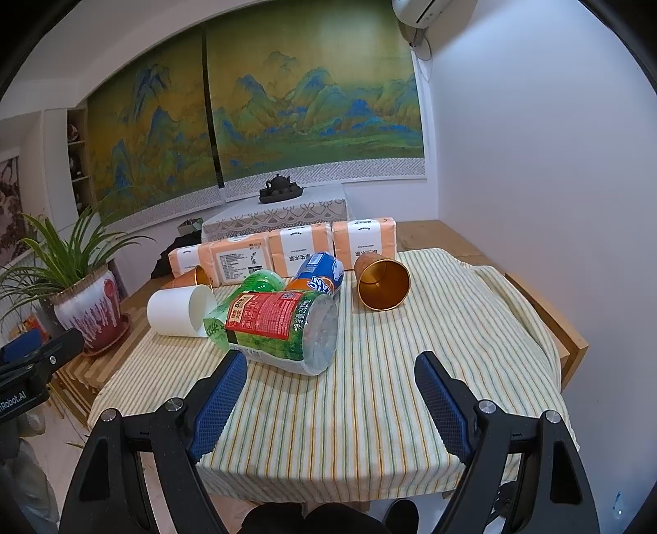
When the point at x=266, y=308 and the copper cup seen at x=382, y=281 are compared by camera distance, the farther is the copper cup seen at x=382, y=281.
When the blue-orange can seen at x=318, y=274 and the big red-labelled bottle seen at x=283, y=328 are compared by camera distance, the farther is the blue-orange can.
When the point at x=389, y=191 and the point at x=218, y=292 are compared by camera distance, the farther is the point at x=389, y=191.
